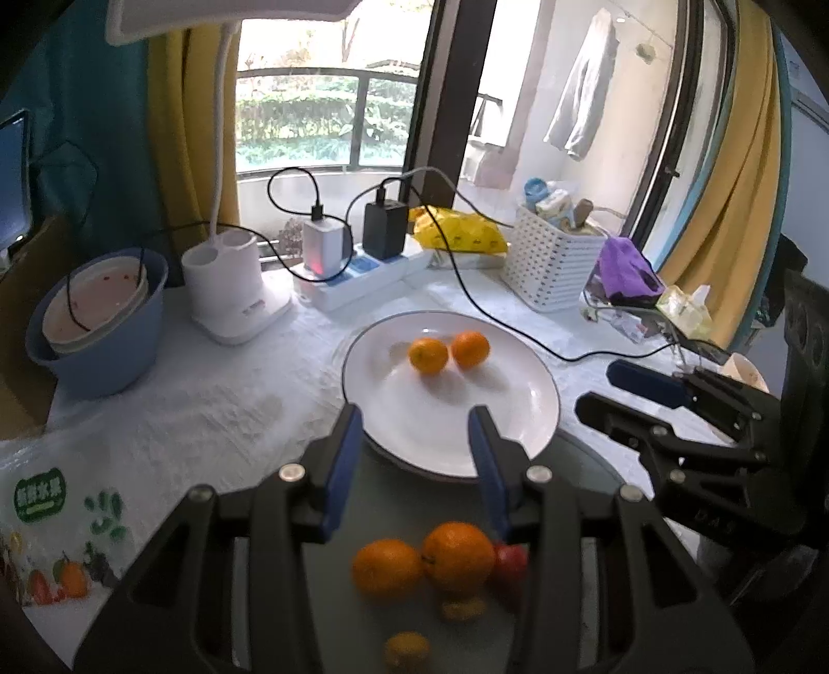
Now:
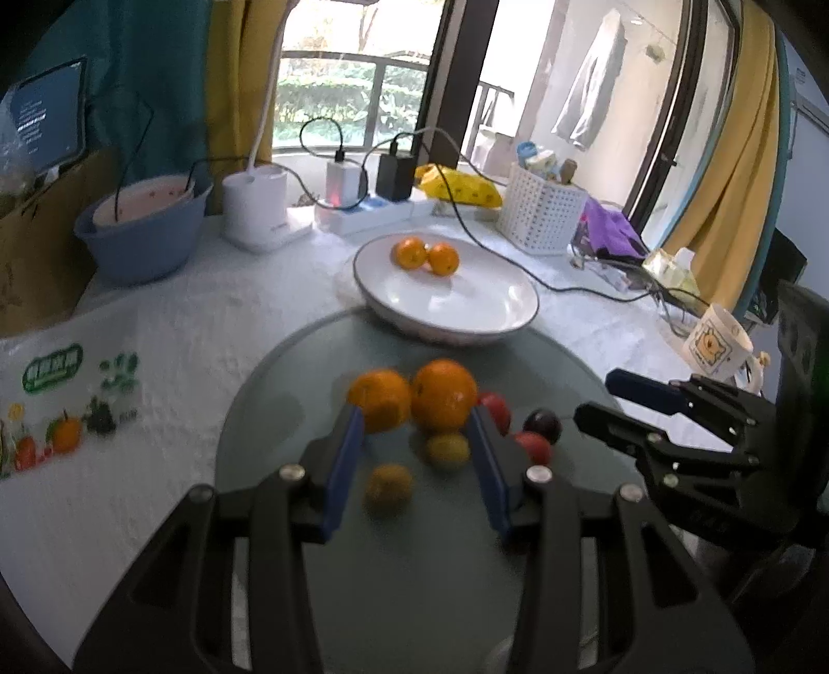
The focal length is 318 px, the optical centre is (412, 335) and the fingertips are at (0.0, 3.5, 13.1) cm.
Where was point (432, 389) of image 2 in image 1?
[445, 564]
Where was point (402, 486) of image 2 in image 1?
[420, 654]
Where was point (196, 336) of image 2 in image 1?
[176, 474]
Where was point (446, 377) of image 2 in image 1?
[460, 549]
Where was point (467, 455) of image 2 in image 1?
[483, 611]
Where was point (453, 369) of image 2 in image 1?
[468, 539]
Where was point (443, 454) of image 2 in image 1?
[458, 618]
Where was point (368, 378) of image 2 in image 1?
[374, 556]
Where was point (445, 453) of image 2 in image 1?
[461, 617]
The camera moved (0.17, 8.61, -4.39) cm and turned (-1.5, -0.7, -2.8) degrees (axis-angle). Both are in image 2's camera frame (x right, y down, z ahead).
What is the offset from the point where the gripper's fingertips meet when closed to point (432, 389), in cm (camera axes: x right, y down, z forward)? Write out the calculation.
In image 1: (445, 564)
Lens distortion: too large to triangulate
Depth ≈ 18.1 cm
Right of the camera = (x - centre x) · depth / focal length = (432 - 412) · 18.1 / 318 = 1.1 cm
Down from the camera = (y - centre y) · depth / focal length = (389 - 335) · 18.1 / 318 = 3.1 cm
Offset = (right, down, depth) - fingertips = (1.1, 3.1, 18.1) - (0.0, 3.5, 13.1) = (1.1, -0.4, 5.0) cm
Between the fingers? no
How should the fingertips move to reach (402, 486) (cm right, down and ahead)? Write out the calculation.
In image 1: (420, 654)
Lens distortion: too large to triangulate
Depth ≈ 15.0 cm
Right of the camera ≈ -0.5 cm
Down from the camera ≈ 7.7 cm
Offset = (right, down, depth) - fingertips = (-0.5, 7.7, 15.0) - (0.0, 3.5, 13.1) = (-0.5, 4.2, 1.9) cm
Between the fingers? no
